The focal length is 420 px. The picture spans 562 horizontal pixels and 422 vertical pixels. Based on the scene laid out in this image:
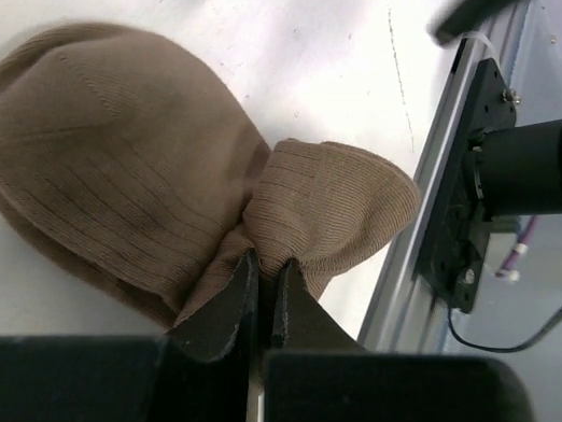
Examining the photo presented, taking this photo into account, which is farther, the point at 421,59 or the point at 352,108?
the point at 421,59

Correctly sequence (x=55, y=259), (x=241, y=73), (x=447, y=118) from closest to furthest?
(x=55, y=259) < (x=241, y=73) < (x=447, y=118)

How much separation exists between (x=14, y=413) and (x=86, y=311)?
11.1 centimetres

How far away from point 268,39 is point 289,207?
8.8cm

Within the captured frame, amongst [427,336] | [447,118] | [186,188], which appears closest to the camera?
[186,188]

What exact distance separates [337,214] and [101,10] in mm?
103

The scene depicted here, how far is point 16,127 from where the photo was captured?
11.1 cm

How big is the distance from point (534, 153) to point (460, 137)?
0.052 metres

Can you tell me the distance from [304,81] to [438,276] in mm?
148

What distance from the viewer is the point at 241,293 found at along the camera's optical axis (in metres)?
0.105

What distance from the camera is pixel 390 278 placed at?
0.246 m

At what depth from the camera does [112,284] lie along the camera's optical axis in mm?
136

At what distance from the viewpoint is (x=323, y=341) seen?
0.078 metres

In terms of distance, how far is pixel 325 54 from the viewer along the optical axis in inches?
8.44

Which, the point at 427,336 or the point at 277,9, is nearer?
the point at 277,9

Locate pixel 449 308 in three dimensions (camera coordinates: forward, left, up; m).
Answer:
(0.279, -0.113, -0.065)

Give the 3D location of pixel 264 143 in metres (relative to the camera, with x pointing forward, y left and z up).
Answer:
(0.179, 0.007, 0.028)

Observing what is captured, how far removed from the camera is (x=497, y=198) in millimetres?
285

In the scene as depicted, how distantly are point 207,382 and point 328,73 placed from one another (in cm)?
19.5

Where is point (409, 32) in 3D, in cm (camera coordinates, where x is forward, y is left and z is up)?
(27.2, -8.4, 11.6)

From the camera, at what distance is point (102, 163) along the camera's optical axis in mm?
125

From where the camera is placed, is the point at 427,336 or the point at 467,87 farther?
the point at 467,87

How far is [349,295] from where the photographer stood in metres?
0.219
